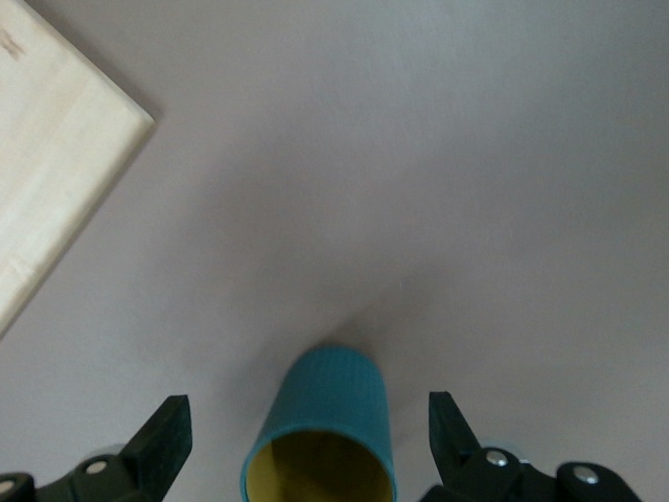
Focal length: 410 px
* **camera range to the ribbed cup (inches):** 8.8
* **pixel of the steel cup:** not found
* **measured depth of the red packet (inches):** not in this picture
